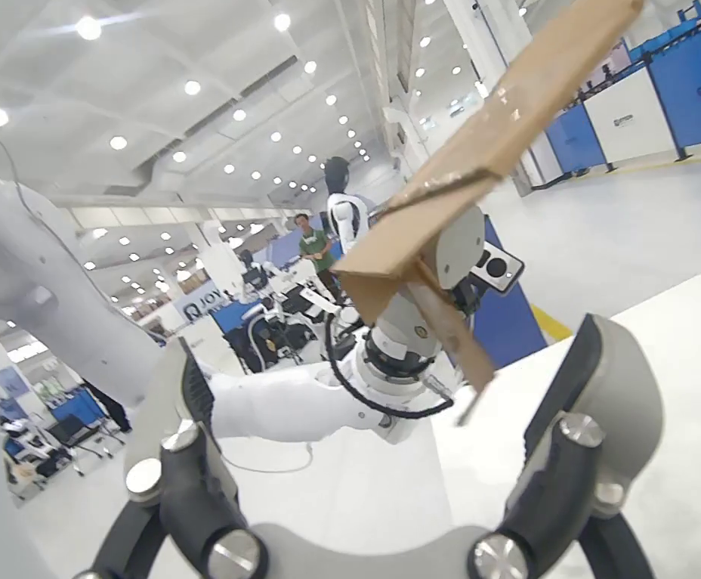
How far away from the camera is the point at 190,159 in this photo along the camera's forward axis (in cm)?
600.5

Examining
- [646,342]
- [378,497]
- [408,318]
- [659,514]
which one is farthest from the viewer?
[378,497]

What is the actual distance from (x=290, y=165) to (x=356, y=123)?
4.612 feet

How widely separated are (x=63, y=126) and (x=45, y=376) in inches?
125.09

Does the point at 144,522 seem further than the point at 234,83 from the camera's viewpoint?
No

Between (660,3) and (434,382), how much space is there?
21.316 feet

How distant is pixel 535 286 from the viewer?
2780mm

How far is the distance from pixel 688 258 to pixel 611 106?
3439 mm

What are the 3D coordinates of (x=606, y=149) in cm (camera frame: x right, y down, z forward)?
(342.6, -187.4, 477.5)

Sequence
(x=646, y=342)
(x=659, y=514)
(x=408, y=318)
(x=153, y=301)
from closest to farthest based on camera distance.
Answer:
(x=408, y=318)
(x=659, y=514)
(x=646, y=342)
(x=153, y=301)

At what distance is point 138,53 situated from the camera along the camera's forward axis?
13.152ft

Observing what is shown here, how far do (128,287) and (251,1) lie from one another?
454.6 centimetres

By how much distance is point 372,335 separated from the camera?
0.990 feet

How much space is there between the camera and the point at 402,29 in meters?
5.92

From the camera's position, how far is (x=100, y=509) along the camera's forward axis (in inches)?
115.83

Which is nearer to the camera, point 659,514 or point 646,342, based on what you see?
point 659,514

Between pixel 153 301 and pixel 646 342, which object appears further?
pixel 153 301

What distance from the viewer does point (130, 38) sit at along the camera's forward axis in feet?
12.43

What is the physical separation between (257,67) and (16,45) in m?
2.92

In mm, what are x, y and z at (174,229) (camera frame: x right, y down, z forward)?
(-2926, -1021, 6195)

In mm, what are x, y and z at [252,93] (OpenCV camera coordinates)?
(-1518, -3115, 5917)

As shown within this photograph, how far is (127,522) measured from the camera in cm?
7.2

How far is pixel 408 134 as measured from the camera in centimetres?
627.4
